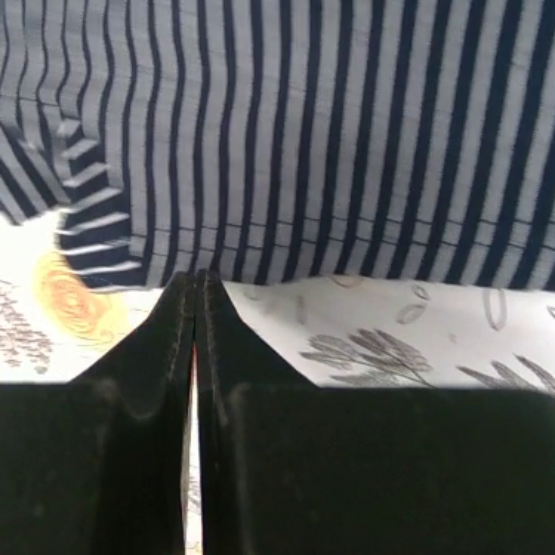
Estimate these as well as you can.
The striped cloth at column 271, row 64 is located 2 inches from the end effector's fingertips.
